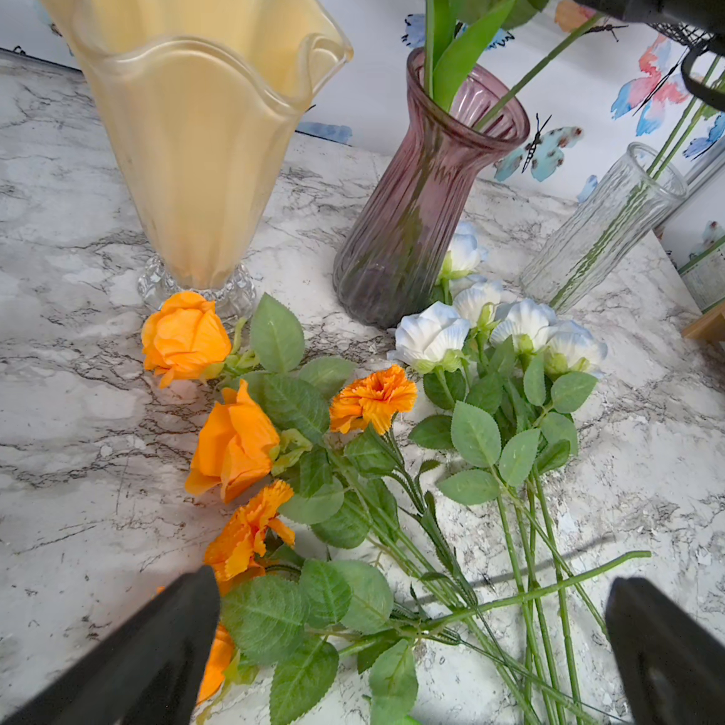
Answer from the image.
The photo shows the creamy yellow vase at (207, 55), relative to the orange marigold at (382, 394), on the left.
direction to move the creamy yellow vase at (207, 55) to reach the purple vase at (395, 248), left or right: right
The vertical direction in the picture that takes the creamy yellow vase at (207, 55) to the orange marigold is down.
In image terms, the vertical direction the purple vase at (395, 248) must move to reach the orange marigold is down.
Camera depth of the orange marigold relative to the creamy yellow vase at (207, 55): farther.
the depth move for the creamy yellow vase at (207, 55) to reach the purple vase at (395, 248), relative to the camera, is farther
